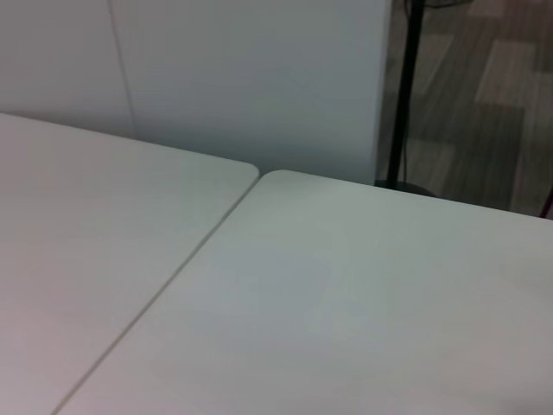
how far away is point <443, 31> from the camera in this shot
Report lengths in cm. Number only.
Answer:
284.2
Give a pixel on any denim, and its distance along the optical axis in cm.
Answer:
no denim visible
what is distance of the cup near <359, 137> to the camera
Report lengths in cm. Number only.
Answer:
not in view
Give a pixel on a white wall panel, and its distance along the optical axis in cm.
Answer:
<243, 78>, 69.9 cm
